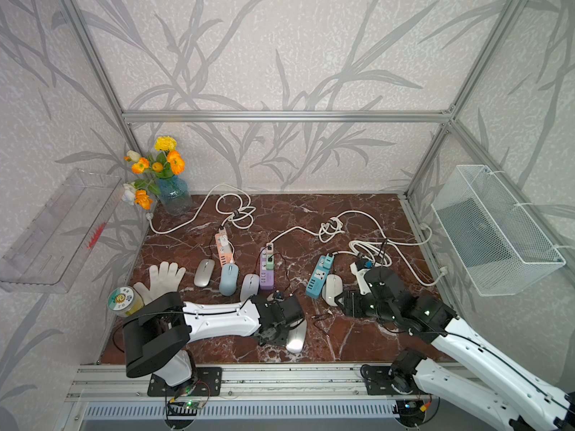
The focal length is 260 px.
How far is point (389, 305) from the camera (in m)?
0.558
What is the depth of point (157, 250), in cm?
104.0
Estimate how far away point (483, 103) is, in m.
0.847
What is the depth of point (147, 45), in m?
0.804
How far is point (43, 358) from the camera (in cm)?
66.4
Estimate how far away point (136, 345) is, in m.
0.440
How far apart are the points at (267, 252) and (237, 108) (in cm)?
53.4
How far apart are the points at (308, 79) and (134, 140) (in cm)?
68.8
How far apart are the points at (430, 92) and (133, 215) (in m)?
1.215
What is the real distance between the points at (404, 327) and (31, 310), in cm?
84.7
